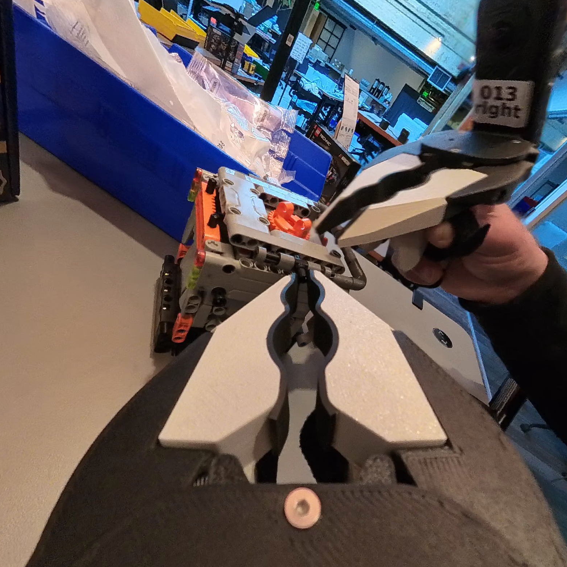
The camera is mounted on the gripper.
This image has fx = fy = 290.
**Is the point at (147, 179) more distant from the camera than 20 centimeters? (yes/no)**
yes

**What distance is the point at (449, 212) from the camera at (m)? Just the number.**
0.165

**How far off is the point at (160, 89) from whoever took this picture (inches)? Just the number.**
9.0

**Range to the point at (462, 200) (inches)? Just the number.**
6.3

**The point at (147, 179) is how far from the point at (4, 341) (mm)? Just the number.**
162

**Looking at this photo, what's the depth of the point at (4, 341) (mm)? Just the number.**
166

